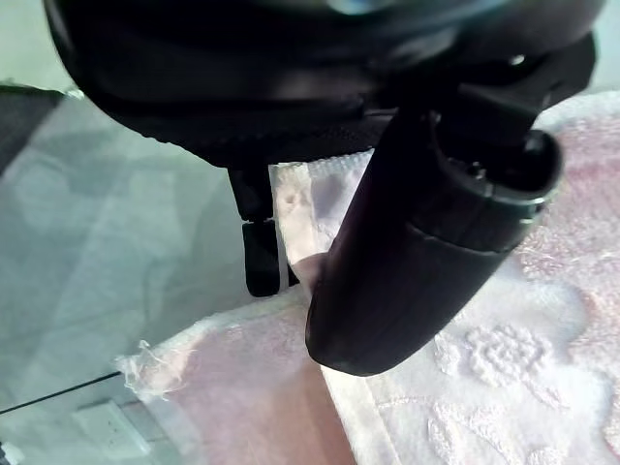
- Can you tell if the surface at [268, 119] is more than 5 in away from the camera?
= no
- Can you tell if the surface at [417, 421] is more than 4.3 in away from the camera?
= yes
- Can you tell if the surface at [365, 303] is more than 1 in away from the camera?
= yes
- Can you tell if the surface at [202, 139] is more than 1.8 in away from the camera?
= yes
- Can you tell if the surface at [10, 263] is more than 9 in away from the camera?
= yes
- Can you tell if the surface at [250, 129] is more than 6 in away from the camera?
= no
